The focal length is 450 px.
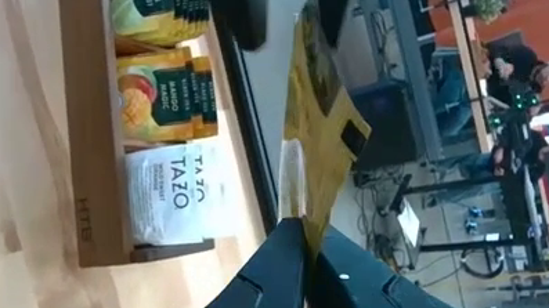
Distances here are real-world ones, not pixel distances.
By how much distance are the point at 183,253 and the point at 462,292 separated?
4186 millimetres

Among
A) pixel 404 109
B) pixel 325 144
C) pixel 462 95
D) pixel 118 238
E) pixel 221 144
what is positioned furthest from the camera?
pixel 462 95

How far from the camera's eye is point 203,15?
35.5 cm

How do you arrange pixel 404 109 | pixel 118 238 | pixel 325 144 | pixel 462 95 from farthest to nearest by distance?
pixel 462 95 > pixel 404 109 > pixel 118 238 > pixel 325 144

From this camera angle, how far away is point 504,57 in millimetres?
3061

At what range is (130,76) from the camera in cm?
33.5

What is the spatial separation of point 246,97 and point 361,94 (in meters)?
2.37

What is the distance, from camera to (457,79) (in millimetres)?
3243

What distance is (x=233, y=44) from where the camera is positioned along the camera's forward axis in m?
0.50

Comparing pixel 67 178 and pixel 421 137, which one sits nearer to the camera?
pixel 67 178

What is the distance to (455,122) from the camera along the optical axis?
3.07 m

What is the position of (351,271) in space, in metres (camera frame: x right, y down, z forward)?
(0.013, 0.020, 0.076)

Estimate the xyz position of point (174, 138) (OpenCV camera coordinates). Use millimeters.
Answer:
(-75, -11, 340)

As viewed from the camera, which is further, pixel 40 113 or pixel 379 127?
pixel 379 127

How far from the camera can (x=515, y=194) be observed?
10.244 ft

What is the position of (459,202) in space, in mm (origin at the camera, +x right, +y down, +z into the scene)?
(1707, 448, 4137)

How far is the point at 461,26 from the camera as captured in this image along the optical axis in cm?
266.8

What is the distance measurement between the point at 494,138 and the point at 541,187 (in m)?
0.49

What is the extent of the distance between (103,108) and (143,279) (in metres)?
0.14

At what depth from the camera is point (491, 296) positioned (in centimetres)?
460.0

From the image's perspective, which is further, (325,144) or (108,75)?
(108,75)

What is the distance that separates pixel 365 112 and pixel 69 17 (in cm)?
254.5

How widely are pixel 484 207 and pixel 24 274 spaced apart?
431.4 centimetres
